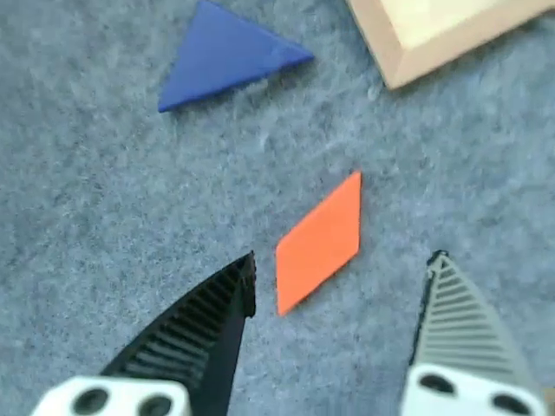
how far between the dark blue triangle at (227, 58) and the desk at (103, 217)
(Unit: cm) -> 9.6
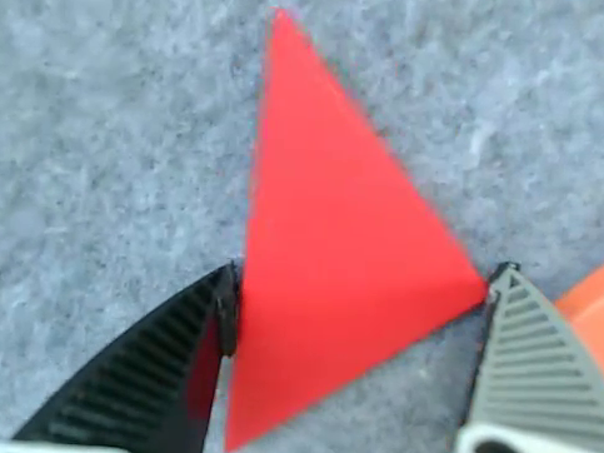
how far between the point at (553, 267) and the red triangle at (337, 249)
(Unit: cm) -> 4.4
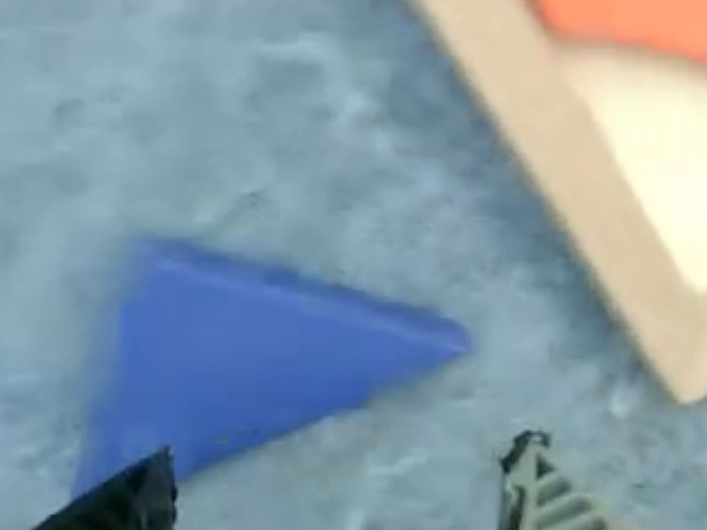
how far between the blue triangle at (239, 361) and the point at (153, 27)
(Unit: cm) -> 4.5
